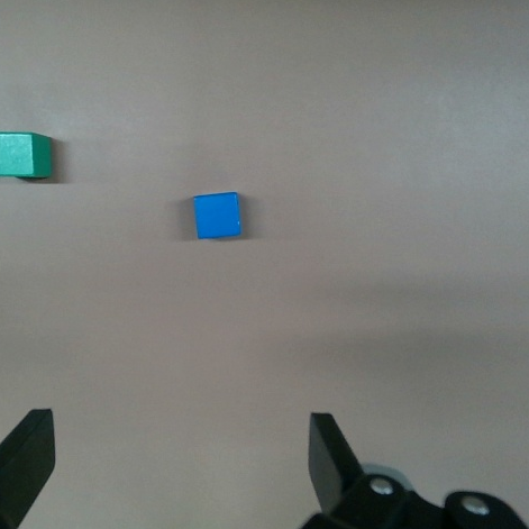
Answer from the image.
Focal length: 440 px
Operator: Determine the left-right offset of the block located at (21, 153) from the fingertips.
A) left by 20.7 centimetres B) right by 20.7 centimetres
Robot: A
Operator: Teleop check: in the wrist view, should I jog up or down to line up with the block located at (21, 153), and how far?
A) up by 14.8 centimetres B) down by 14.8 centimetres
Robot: A
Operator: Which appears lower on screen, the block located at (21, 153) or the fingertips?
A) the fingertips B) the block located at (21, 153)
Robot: A
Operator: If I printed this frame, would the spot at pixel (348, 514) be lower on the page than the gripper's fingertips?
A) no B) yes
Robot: B
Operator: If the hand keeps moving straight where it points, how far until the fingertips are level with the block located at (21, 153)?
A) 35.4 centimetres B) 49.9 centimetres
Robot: A
